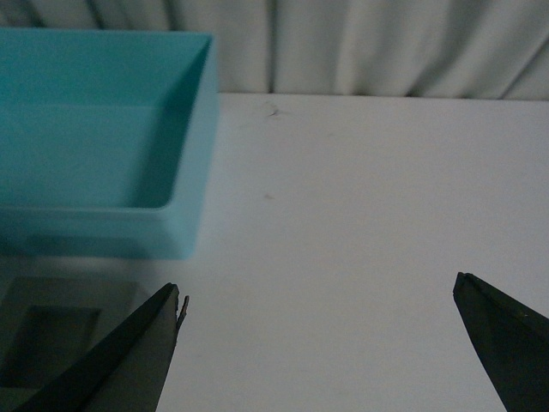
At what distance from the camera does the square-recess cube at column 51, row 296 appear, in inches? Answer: Approximately 9.4 inches.
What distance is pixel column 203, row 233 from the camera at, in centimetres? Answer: Approximately 36.0 centimetres.
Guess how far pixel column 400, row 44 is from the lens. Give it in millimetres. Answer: Approximately 422 millimetres.
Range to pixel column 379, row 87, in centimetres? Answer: Approximately 48.3 centimetres.
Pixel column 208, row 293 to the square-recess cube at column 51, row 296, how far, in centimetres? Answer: Approximately 12.9 centimetres.
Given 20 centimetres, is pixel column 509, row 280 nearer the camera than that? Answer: No.
